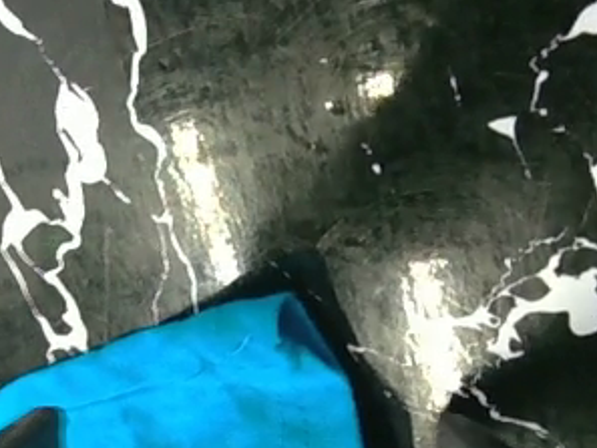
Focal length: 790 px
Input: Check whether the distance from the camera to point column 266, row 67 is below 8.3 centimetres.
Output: no
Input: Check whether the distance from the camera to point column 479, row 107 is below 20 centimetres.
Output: yes
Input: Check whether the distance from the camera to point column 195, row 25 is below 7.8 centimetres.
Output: no
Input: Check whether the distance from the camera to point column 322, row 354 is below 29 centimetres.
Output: yes
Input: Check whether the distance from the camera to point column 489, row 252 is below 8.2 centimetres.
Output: no
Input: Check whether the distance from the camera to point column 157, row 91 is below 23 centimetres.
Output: yes
